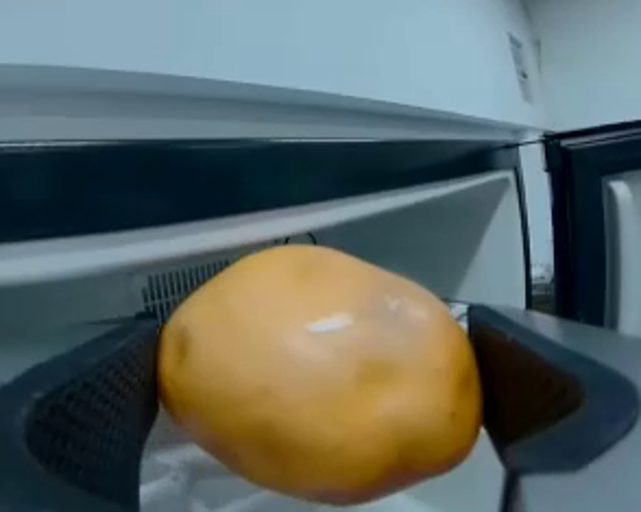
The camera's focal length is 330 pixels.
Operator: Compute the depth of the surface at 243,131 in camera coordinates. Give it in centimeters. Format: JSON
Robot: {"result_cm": 85.4}
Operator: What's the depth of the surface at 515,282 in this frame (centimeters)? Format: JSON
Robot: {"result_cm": 25.7}
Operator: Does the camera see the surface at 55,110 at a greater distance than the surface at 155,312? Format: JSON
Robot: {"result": true}
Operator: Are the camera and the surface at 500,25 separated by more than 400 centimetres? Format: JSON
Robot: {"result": false}
